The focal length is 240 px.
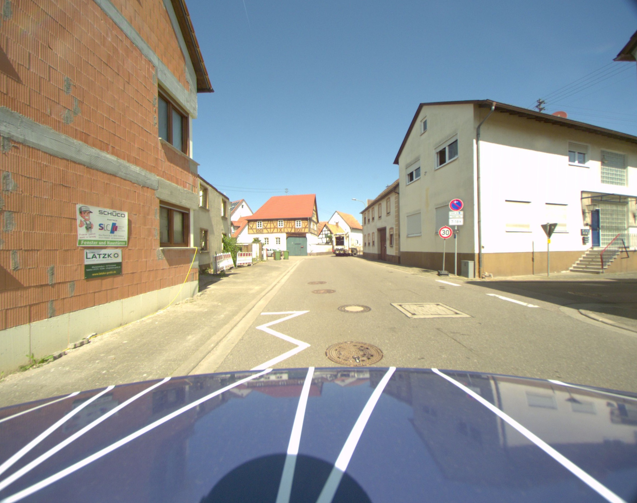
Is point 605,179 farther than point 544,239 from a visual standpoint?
Yes

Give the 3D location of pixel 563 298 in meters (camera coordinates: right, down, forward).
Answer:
(7.65, 1.45, 7.74)

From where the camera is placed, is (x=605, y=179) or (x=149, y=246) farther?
(x=605, y=179)

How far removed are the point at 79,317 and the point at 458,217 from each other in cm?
1351

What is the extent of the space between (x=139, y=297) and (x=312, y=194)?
39566mm

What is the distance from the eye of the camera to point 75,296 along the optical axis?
382cm

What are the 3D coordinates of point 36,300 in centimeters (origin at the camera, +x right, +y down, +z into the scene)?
(-400, 70, 329)

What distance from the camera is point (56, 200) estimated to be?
355 cm

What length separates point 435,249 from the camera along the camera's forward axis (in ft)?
46.4

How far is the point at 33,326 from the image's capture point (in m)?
3.26

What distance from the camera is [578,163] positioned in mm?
14446

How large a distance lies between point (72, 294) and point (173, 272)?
2668 millimetres

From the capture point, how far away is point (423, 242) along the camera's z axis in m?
15.4

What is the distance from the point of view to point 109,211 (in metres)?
4.45

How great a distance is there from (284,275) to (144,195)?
357 inches

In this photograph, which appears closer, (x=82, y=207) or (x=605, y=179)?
(x=82, y=207)

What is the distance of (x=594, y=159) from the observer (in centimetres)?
1433

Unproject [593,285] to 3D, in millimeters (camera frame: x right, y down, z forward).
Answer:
(11617, 1441, 10491)

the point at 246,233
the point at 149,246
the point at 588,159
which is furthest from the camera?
the point at 246,233

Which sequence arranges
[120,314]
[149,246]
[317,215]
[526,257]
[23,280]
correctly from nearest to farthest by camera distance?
[23,280] → [120,314] → [149,246] → [526,257] → [317,215]

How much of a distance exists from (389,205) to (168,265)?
62.0 feet

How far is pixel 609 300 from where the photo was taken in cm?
749

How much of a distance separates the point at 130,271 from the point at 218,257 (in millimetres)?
8745
